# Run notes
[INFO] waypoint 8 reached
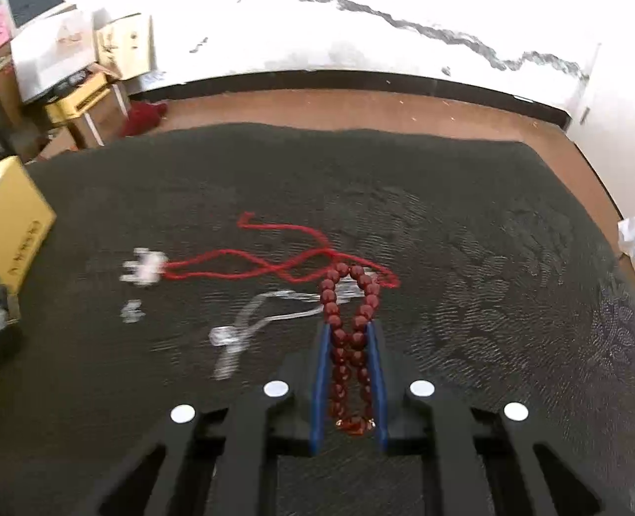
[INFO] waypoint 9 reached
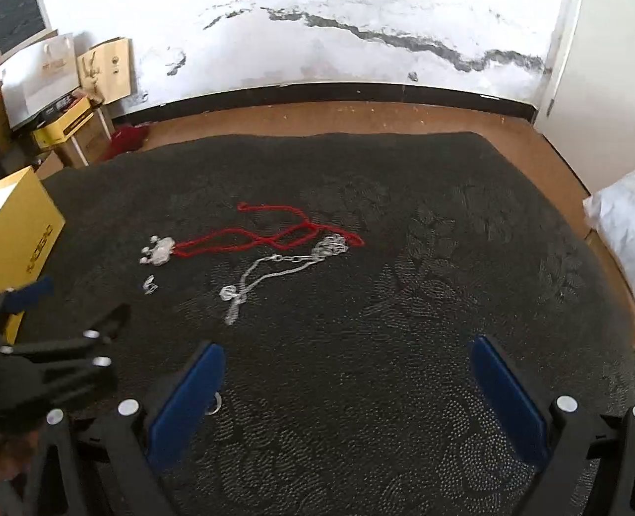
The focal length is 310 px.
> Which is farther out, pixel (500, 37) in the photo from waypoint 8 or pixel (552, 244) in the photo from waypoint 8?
Pixel (500, 37) in the photo from waypoint 8
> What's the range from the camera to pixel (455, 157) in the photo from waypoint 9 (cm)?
About 35.5 cm
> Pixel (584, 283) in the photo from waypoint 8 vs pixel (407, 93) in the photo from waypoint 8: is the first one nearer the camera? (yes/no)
Yes
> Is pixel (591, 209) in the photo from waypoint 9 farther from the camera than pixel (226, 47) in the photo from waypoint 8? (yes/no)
No
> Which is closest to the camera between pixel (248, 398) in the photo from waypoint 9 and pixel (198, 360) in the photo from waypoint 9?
Pixel (198, 360) in the photo from waypoint 9
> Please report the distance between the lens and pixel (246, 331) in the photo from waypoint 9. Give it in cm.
About 22.9 cm
